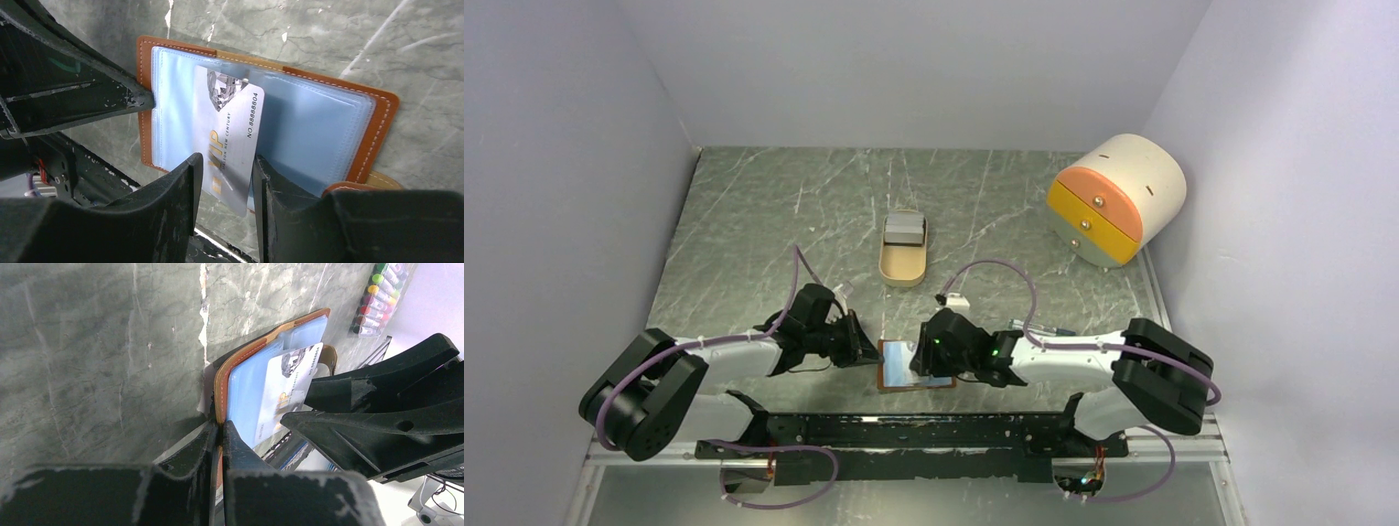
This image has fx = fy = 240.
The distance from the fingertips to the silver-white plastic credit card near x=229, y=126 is 2.3 cm.
